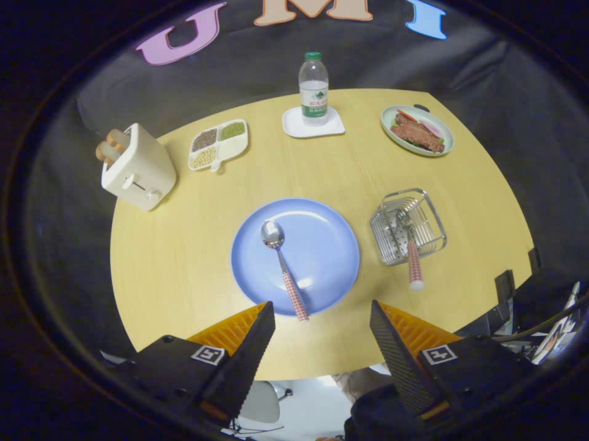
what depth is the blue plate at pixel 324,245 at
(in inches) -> 12.7
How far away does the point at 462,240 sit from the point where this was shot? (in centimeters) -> 29.2
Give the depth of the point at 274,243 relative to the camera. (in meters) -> 0.326
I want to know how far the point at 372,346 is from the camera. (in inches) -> 9.8
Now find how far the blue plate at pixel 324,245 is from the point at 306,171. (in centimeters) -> 17.6
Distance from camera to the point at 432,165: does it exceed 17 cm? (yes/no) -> yes
